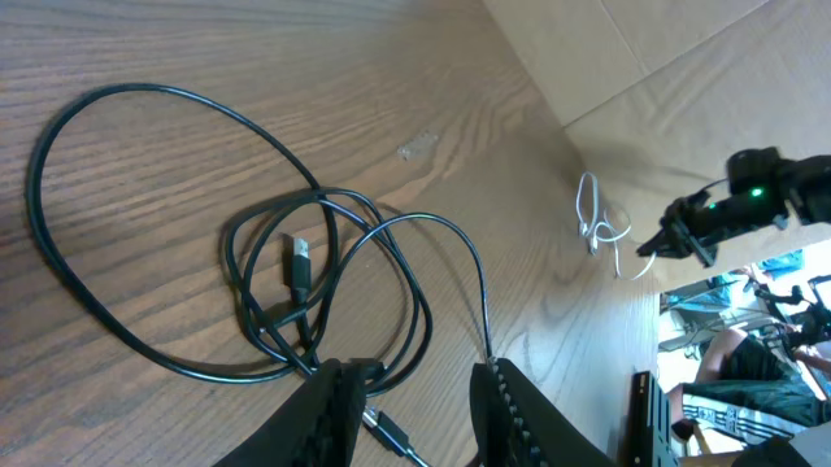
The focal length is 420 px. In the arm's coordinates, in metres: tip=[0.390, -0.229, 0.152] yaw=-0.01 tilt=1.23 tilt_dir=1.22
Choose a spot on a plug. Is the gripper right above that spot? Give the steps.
Plug: at (390, 428)
Where the gripper would land: (176, 460)
Gap right in the image ≈ 0.117 m
Gap up in the image ≈ 0.029 m
Image right, in the arm's axes = (cos(yaw), sin(yaw)) = (cos(-0.01), sin(-0.01)) = (1.000, -0.010)
Image up, in the arm's axes = (-sin(yaw), cos(yaw)) = (0.010, 1.000)
Move = gap right × image right + gap up × image up = 0.117 × (1.000, -0.010) + 0.029 × (0.010, 1.000) = (0.117, 0.028) m
Goal = tip + move = (0.390, -0.229) + (0.117, 0.028) = (0.507, -0.201) m
Length of the move = √(0.117² + 0.028²) = 0.120 m
Lined up (within 0.02 m)? 0.120 ≥ 0.02, so no
